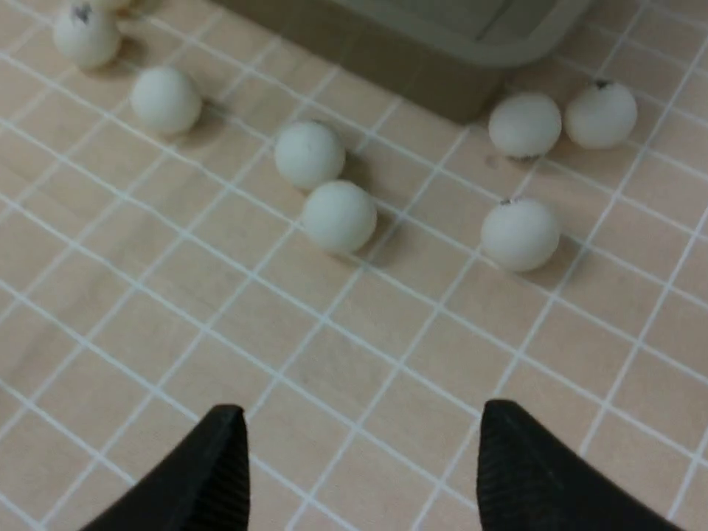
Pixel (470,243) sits 0.380 m from the camera.
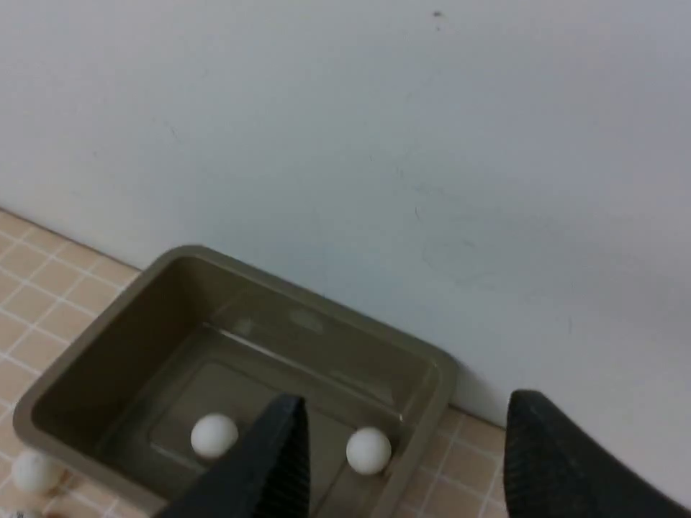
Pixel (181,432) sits 0.608 m from the camera.
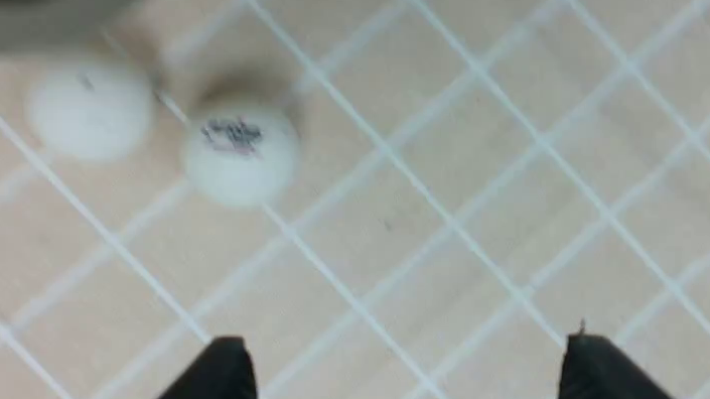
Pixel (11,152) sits 0.320 m from the camera.
